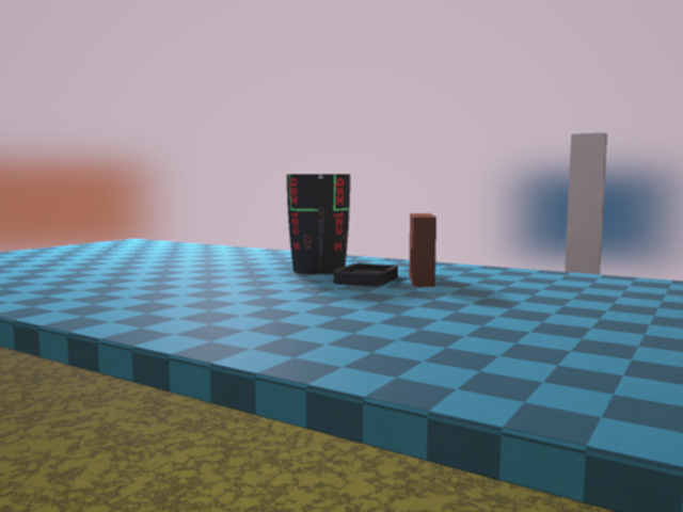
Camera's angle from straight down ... 83 deg
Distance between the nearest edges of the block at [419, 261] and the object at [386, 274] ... 0.015 metres
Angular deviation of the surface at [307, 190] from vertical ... 1 deg
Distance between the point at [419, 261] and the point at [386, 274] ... 0.047 metres
